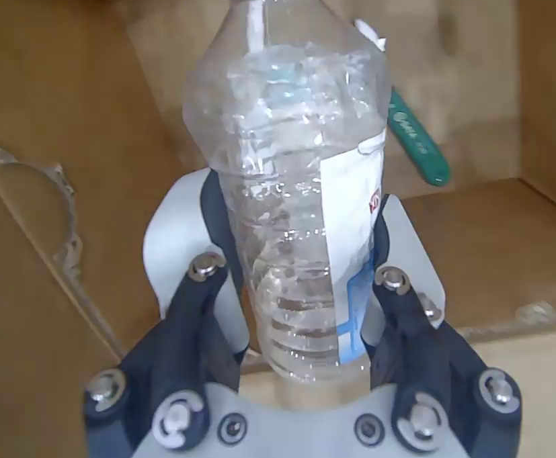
What's the z-distance of pixel (390, 3) from the camera? I need it in inches. Just the number.
=> 8.3
I want the one farther from the camera, the green-handled wrench @ (420, 140) or pixel (300, 178).
=> green-handled wrench @ (420, 140)
Tell me which of pixel (317, 122) and pixel (123, 57) sits nearer to the lens.
=> pixel (317, 122)
how far pixel (300, 178) from the green-handled wrench @ (420, 140)
I need it in inches. Just the number.
=> 7.3
How distant is pixel (358, 262) from pixel (390, 3)? I need it in inches. Just the number.
=> 8.1
